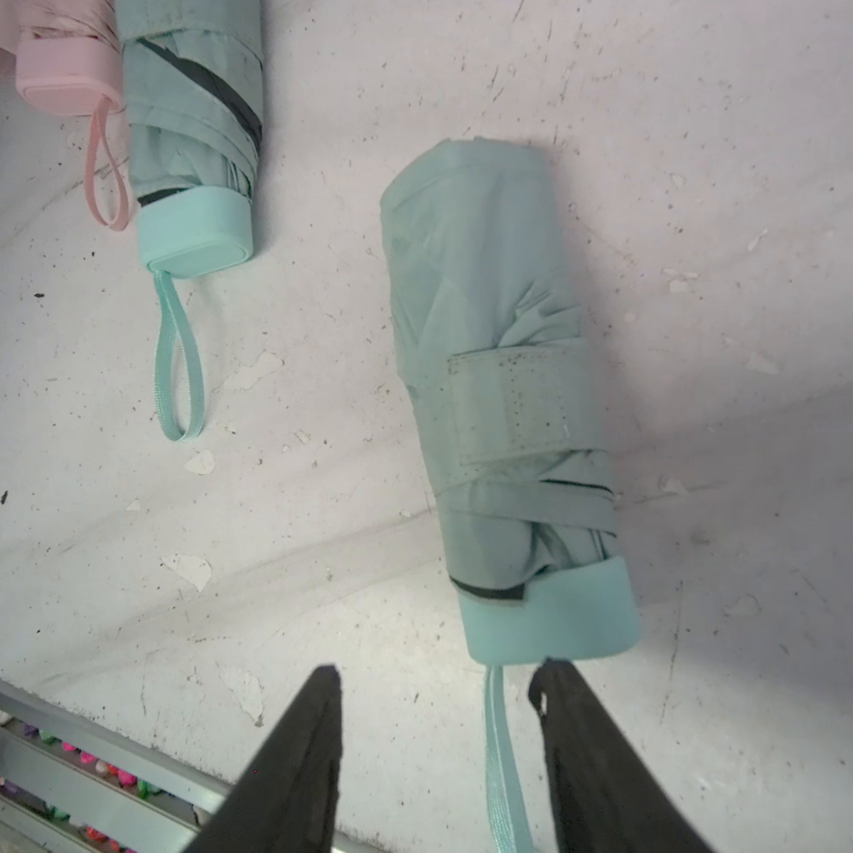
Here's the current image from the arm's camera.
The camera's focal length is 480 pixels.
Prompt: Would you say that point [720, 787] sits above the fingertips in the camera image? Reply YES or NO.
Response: NO

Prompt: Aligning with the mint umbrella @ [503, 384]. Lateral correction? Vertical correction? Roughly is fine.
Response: 2 cm to the right / 3 cm up

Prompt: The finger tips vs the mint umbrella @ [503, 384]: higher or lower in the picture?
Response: lower

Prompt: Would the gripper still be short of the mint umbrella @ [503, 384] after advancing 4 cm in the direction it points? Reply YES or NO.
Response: YES

